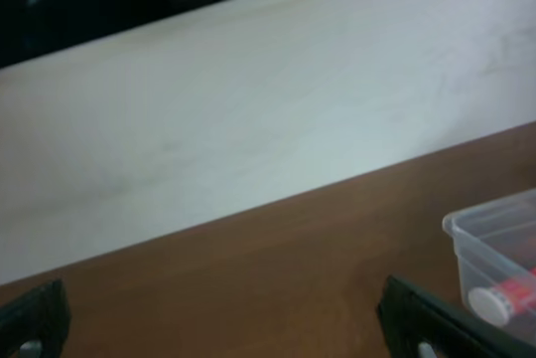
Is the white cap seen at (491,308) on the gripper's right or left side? Right.
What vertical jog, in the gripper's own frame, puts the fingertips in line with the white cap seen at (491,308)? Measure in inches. 6.2 inches down.
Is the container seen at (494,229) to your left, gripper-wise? Nope.
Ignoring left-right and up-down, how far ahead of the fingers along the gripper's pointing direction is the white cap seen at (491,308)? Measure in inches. 5.3 inches.
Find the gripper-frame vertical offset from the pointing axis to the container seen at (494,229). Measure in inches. 4.3 inches down.
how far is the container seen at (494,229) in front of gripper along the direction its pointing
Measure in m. 0.189 metres.
